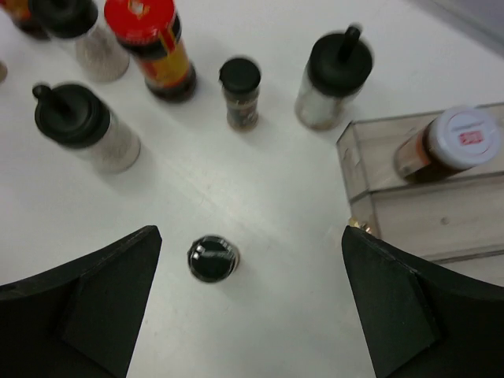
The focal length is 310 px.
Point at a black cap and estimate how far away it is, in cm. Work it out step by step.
Position in the image: (72, 117)
Edges: (71, 83), (71, 147)
Size in pixels = 147 - 83 = 64 px
True size: about 6.0 cm
Depth = focal length * true size / size in pixels = 310 * 6.0 / 64 = 29.1 cm
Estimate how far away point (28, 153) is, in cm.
39.1
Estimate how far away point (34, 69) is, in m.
0.416
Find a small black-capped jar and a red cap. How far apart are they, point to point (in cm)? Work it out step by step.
Small black-capped jar: at (240, 74), depth: about 30.0 cm
Red cap: at (135, 20), depth: about 27.9 cm
Gap in the image plane: about 10.4 cm
Depth gap = 30.0 - 27.9 = 2.1 cm
Distance = sqrt(gap in the image plane^2 + depth gap^2) = sqrt(10.4^2 + 2.1^2) = 10.6 cm
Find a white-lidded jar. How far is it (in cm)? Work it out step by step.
Position in the image: (461, 141)
Edges: (437, 118), (457, 172)
Size in pixels = sqrt((457 - 437)^2 + (172 - 118)^2) = 58 px
True size: about 5.8 cm
Depth = focal length * true size / size in pixels = 310 * 5.8 / 58 = 31.0 cm
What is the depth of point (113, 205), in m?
0.377
